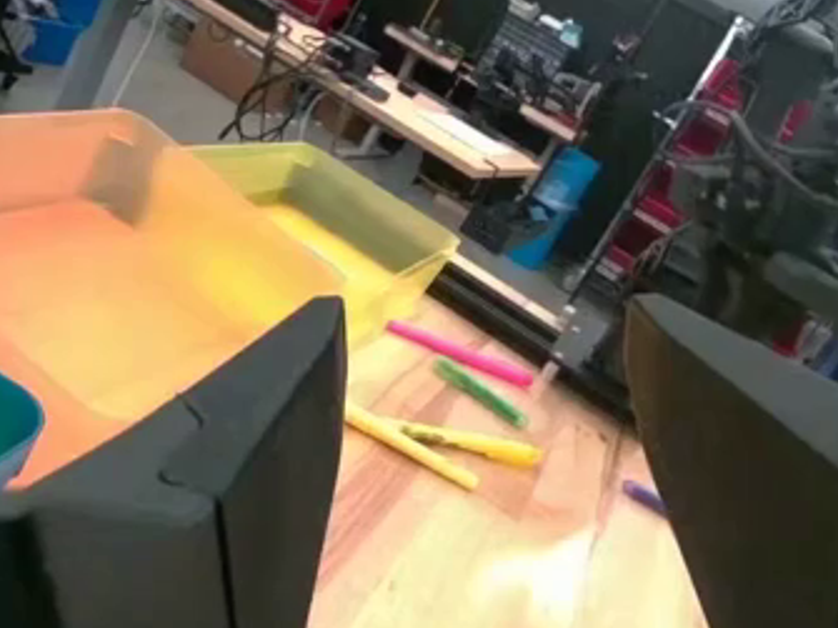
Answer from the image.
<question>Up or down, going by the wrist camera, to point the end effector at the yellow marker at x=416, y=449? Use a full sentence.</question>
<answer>To be aimed dead at the yellow marker at x=416, y=449, I should move in my camera view down.</answer>
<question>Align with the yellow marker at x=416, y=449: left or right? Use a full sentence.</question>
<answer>Relative to the gripper, the yellow marker at x=416, y=449 is on the left.</answer>
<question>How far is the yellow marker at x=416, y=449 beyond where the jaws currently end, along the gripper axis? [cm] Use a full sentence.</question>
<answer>The forward offset of the yellow marker at x=416, y=449 from the gripper's fingertips along the gripper's axis is 32.1 centimeters.</answer>
